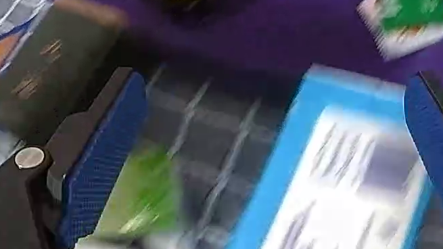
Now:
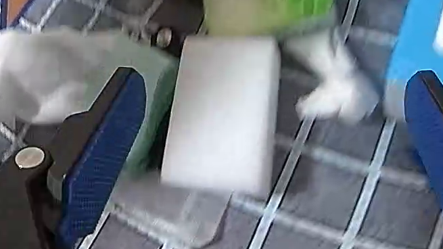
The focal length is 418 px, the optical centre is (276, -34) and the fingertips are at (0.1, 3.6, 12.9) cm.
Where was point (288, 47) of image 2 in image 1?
[145, 244]
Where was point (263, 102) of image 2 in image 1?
out of view
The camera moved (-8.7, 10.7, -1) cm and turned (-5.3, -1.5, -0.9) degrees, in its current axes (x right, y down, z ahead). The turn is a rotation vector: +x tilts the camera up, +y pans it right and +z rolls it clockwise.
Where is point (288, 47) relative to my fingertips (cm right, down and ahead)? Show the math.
Match in image 1: (145, 244)
Lens distortion: too large to triangulate
Depth ≈ 24.4 cm
Right of the camera = (x - centre x) * depth / focal length = (288 - 276) * 24.4 / 418 = 0.7 cm
Down from the camera = (y - centre y) * depth / focal length = (47 - (-34)) * 24.4 / 418 = 4.7 cm
From the fingertips = (right, down, depth) - fingertips = (0.7, 4.7, 24.4) - (0.1, 3.6, 12.9) = (0.6, 1.1, 11.5) cm
Would the fingertips close on that exact spot? no
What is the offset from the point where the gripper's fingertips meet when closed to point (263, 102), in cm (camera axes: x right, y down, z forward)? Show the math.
Match in image 1: out of view, so can't triangulate
Depth ≈ 19.4 cm
Right of the camera ≈ -0.6 cm
Down from the camera ≈ 6.6 cm
From the fingertips = (right, down, depth) - fingertips = (-0.6, 6.6, 19.4) - (0.1, 3.6, 12.9) = (-0.7, 3.0, 6.5) cm
Would the fingertips close on that exact spot? no
